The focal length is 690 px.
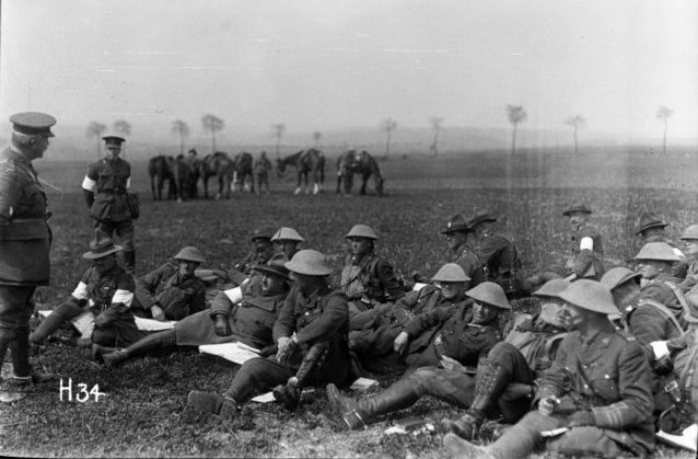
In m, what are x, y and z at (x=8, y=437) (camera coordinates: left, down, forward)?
(2.62, 1.60, 5.31)

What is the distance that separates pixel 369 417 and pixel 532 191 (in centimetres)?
1276

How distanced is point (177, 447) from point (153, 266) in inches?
291

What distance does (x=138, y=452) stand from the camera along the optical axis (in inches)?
196

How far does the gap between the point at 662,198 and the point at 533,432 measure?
6.83 meters

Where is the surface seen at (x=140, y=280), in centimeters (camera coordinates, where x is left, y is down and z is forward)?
(259, 64, 859)

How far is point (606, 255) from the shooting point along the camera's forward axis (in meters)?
10.2

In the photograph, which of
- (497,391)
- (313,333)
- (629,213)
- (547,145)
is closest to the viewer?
(497,391)

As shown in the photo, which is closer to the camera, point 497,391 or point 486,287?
point 497,391

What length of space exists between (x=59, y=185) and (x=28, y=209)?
21.5m

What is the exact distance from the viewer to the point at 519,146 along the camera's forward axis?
49.6 feet

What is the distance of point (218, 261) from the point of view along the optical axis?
12555mm

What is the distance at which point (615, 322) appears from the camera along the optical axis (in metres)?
5.66

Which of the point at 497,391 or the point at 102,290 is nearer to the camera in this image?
the point at 497,391

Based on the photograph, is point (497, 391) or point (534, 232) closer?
point (497, 391)

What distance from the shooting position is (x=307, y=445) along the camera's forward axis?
200 inches

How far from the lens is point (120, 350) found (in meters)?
7.06

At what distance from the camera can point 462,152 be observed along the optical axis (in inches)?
1335

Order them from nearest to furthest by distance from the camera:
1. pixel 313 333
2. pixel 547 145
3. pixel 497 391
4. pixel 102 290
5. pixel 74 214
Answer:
pixel 497 391, pixel 313 333, pixel 102 290, pixel 547 145, pixel 74 214

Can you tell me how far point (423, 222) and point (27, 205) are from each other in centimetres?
1147

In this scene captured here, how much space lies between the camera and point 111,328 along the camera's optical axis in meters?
7.22

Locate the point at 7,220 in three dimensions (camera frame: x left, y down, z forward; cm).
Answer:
(293, -7, 592)

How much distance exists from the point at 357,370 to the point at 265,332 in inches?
42.2
